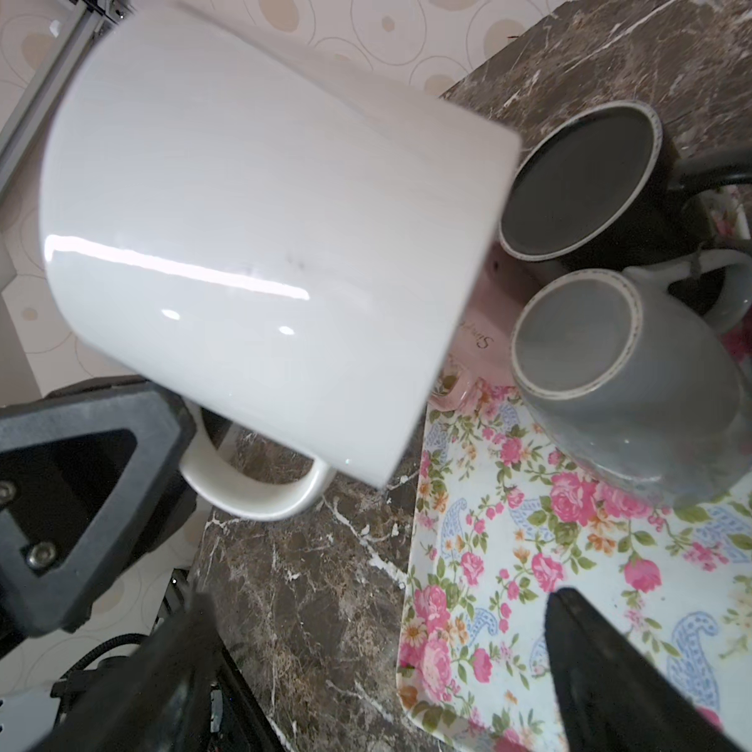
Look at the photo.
(1) If the gripper shifted slightly right, as seen from its camera, would its distance to the black mug become smaller or larger?
Solution: smaller
(2) If the black mug were slid right in the camera's view with the gripper held still, would the two get closer?
Solution: no
(3) Which vertical edge of the picture, right or left, is nearest to the floral tray located at (x=704, y=578)?
Solution: right
